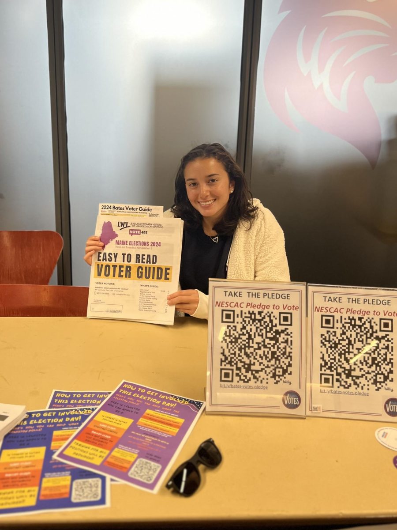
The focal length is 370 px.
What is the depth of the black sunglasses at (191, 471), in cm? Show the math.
Edge pixels: (215, 443), (171, 492)
Physical span: about 11.2 cm
Apparent span = sqrt((215 - 171)^2 + (492 - 443)^2) = 66 px
Depth = focal length * physical span / apparent span = 370 * 11.2 / 66 = 62.8 cm
